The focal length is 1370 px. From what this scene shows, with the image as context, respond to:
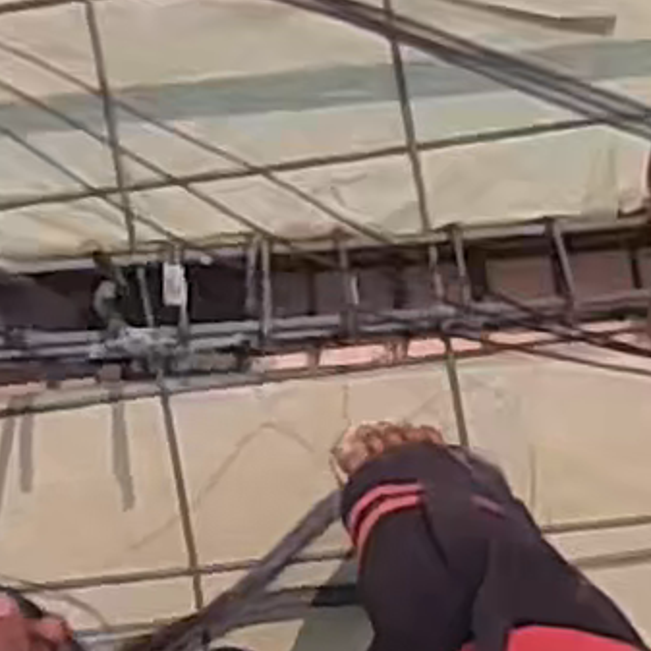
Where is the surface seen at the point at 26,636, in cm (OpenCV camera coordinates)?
(-12.2, 12.6, 55.7)

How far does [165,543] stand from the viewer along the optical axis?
130.6cm

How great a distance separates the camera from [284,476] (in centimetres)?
130.8

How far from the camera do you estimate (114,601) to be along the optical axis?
1.300 meters

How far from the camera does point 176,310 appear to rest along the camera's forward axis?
127.3cm

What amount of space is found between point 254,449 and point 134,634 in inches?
8.06

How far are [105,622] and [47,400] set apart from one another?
0.715 feet

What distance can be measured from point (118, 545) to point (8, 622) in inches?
29.74

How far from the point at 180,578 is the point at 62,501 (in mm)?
134

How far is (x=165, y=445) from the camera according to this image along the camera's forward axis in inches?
51.81

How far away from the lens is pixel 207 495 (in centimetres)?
131.2

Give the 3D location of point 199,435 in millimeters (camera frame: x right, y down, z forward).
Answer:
(-121, 106, 1315)

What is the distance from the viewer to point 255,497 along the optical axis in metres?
1.310

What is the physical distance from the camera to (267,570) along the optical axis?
1.302m

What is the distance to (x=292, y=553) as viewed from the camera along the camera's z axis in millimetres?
1303

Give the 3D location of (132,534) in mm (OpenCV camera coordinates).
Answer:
(-185, 199, 1308)
